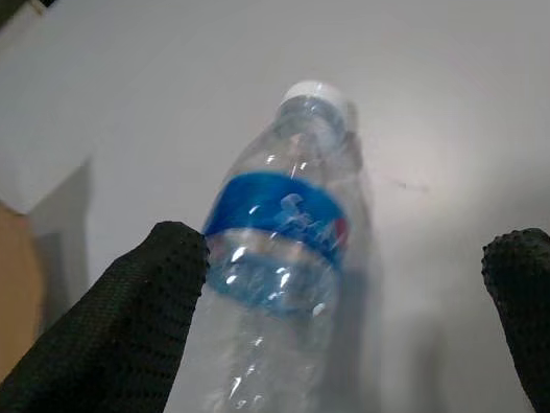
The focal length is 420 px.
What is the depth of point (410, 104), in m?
0.201
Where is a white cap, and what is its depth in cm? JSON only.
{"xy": [325, 91], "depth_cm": 18.2}
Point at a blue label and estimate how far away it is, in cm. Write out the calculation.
Pixel: (283, 205)
Edge pixels: (218, 198), (347, 229)
Size in pixels = √((347 - 218)² + (229 - 198)²) = 133 px
True size ≈ 4.6 cm
Depth = focal length × true size / size in pixels = 420 × 4.6 / 133 = 14.5 cm
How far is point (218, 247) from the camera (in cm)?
13.4
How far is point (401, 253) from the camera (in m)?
0.168
